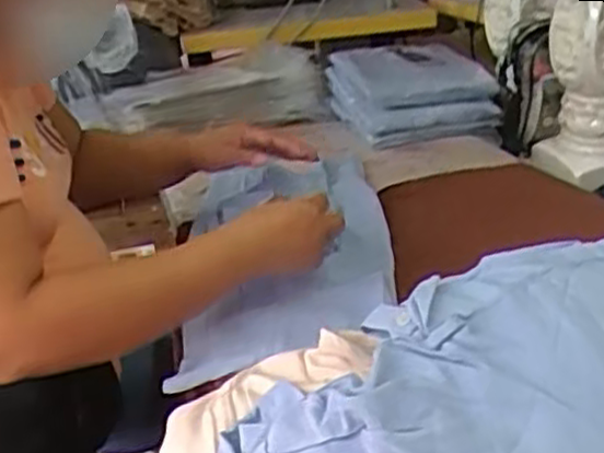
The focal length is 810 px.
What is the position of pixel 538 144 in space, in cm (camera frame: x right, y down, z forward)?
(37.1, -12.8, 125.3)

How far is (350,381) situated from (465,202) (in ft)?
2.135

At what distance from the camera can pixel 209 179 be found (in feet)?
3.336

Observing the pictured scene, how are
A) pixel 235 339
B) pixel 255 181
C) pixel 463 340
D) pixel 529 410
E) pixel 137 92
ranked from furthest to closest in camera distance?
pixel 137 92 → pixel 255 181 → pixel 235 339 → pixel 463 340 → pixel 529 410

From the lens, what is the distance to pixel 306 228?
765 mm

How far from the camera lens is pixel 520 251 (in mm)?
601

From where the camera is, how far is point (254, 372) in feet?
1.889

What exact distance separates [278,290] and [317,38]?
1.012 m

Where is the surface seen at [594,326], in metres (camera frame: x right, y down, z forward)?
(0.178, 0.061, 0.486)

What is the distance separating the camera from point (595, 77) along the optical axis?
1.126m

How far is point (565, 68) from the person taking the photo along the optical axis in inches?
45.56

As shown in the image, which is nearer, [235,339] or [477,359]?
[477,359]

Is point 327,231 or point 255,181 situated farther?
point 255,181

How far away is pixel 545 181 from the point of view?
1100mm

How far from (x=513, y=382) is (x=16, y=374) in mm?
391

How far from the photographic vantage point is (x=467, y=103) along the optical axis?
128.1 cm

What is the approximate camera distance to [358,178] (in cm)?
113.2

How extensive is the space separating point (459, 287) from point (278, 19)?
4.241 feet

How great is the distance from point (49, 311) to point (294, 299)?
9.66 inches

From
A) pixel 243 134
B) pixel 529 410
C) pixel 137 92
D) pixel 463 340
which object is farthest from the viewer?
pixel 137 92

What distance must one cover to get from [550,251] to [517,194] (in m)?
0.527

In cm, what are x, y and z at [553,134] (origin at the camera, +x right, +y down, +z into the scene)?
(39.6, -14.6, 126.0)

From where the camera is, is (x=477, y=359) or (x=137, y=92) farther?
(x=137, y=92)
